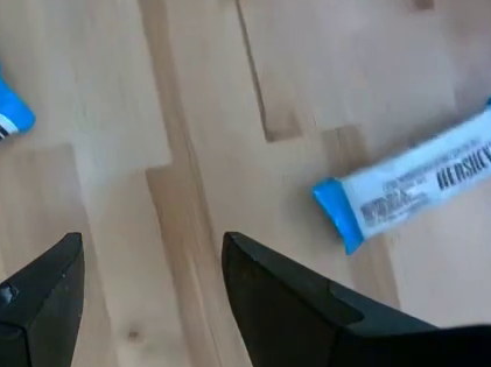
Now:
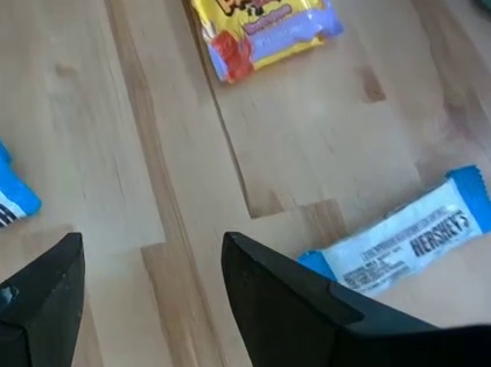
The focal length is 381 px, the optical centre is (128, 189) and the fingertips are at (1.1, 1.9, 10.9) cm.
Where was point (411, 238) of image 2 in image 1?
[438, 170]
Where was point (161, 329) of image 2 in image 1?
[164, 255]
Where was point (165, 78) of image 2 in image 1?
out of view
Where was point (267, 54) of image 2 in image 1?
out of view
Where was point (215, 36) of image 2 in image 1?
out of view
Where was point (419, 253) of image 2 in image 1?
[443, 185]
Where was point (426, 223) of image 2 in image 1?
[457, 153]
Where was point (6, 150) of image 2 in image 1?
out of view
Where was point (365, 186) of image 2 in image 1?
[395, 112]
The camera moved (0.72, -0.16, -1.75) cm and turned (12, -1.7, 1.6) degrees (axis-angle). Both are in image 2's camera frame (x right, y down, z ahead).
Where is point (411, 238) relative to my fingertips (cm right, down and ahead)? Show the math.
Same point in image 1: (438, 170)
Lens distortion: small
Without the rotation = (438, 170) rotated by (-12, 1.7, -1.6) degrees = (461, 242)
Disparity in x = 461 − 411 = 50 px
Pixels from centre = 461 − 128 = 333 px
Depth = (focal length × move right − pixels from centre × move ahead) ÷ disparity = (381 × 0.72 − 333 × (-1.75)) ÷ 50 = (274.32 − (-582.75)) ÷ 50 = 857.07 ÷ 50 = 17.1 cm
Right of the camera ≈ 12.9 cm
Down from the camera ≈ 2.3 cm
Offset = (right, down, depth) − fingertips = (12.9, 2.3, 17.1) − (1.1, 1.9, 10.9) = (11.8, 0.4, 6.2) cm
Between the fingers? no
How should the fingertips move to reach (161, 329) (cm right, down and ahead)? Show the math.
Same point in image 1: (164, 255)
Lens distortion: small
Without the rotation = (164, 255) rotated by (-12, 1.7, -1.6) degrees = (181, 341)
Disparity in x = 181 − 161 = 20 px
Pixels from centre = 181 − 128 = 53 px
Depth = (focal length × move right − pixels from centre × move ahead) ÷ disparity = (381 × 0.72 − 53 × (-1.75)) ÷ 20 = (274.32 − (-92.75)) ÷ 20 = 367.07 ÷ 20 = 18.4 cm
Right of the camera = (x − centre x) × depth ÷ focal length = (161 − 128) × 18.4 ÷ 381 = 1.6 cm
Down from the camera = (y − centre y) × depth ÷ focal length = (329 − 189) × 18.4 ÷ 381 = 6.8 cm
Offset = (right, down, depth) − fingertips = (1.6, 6.8, 18.4) − (1.1, 1.9, 10.9) = (0.5, 4.9, 7.5) cm
Between the fingers? no
